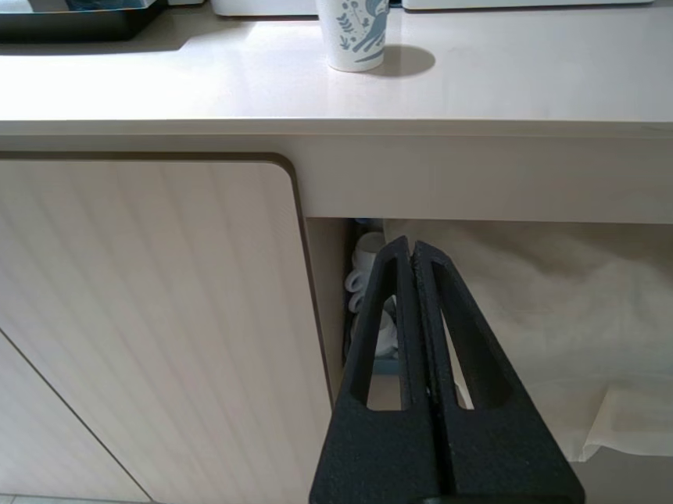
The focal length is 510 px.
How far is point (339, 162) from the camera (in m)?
0.441
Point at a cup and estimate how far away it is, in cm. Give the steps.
Position in the image: (347, 51)
Opposite edges: (322, 31), (385, 31)
Apparent size = 385 − 322 = 63 px
Real size ≈ 5.5 cm
Depth = focal length × real size ÷ apparent size = 510 × 5.5 ÷ 63 = 44.5 cm
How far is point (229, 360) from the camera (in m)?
0.646
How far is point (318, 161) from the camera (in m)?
0.442
